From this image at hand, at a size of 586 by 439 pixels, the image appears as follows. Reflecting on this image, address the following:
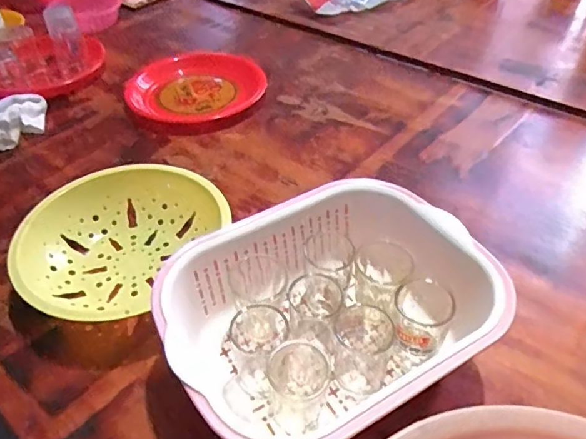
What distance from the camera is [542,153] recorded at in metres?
0.778

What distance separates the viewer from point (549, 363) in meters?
0.521

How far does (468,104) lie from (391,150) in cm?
21.6

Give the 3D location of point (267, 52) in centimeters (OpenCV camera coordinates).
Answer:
(-5.5, -35.6, 103.3)

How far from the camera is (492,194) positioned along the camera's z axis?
0.714 metres

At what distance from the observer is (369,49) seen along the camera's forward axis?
1.110 m

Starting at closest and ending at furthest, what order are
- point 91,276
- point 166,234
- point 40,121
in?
point 91,276, point 166,234, point 40,121

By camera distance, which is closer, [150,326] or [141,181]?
[150,326]

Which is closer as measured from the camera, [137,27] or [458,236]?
[458,236]

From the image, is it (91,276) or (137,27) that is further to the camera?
(137,27)

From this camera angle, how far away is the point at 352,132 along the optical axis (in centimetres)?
84.6

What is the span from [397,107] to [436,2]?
52.9cm

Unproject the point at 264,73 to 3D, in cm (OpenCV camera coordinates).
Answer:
(-5.6, -29.0, 96.1)

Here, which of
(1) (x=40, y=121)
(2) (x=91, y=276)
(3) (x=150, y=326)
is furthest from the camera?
(1) (x=40, y=121)

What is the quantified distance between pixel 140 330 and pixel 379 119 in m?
0.550

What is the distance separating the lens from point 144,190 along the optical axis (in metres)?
0.669

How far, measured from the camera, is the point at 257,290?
20.85 inches

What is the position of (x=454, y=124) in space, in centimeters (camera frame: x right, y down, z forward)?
(27.9, -16.5, 85.9)

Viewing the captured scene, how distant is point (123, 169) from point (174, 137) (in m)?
0.173

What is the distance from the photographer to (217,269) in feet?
1.689

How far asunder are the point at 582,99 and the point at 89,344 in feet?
3.072

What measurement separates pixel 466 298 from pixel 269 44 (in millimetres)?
779

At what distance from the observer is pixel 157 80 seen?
0.974 meters
